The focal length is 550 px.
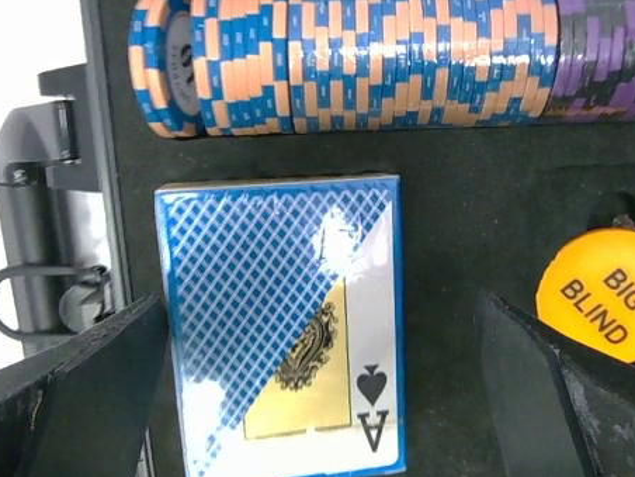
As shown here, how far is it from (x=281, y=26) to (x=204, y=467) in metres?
0.125

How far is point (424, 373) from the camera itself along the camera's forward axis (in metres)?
0.171

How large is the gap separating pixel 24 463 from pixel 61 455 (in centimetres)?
1.1

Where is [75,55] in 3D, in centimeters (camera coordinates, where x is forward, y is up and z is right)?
(20.4, 6.7, -8.8)

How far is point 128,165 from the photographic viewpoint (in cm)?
16.1

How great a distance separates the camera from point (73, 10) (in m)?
0.201

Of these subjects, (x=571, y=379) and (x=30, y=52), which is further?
(x=30, y=52)

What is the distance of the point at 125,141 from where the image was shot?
160mm

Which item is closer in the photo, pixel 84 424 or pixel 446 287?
pixel 84 424

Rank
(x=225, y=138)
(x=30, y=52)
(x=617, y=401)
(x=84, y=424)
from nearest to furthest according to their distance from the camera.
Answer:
(x=617, y=401) → (x=84, y=424) → (x=225, y=138) → (x=30, y=52)

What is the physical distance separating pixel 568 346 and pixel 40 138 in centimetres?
16.1

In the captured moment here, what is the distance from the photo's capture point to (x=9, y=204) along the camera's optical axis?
0.197 m

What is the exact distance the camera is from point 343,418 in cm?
16.4

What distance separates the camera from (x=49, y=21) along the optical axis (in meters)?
0.202

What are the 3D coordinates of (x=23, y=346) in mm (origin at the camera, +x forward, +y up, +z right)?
(210, -40, -110)

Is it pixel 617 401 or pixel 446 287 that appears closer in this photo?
pixel 617 401

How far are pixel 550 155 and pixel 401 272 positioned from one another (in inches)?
2.16

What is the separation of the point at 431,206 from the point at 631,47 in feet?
0.214

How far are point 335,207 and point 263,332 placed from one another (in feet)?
0.134

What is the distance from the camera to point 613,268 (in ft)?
0.568

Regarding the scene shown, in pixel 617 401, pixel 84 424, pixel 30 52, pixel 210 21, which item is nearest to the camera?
pixel 617 401

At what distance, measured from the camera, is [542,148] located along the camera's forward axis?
156 mm

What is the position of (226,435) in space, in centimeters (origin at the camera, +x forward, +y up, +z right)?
(16.3, -5.8, -2.7)
